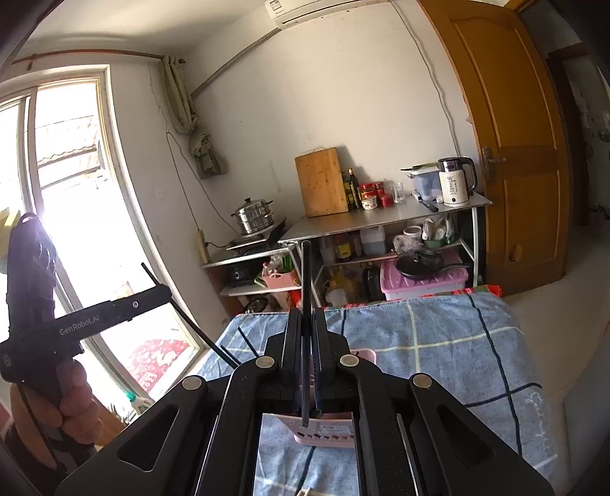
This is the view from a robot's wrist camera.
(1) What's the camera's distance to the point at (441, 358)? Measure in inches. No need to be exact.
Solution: 14 inches
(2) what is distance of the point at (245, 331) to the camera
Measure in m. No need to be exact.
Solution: 0.66 meters
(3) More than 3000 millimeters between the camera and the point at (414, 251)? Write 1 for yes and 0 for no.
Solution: 0
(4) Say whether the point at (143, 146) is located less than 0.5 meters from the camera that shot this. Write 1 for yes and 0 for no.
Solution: 0
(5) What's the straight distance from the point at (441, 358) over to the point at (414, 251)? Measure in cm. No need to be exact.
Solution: 110 centimeters
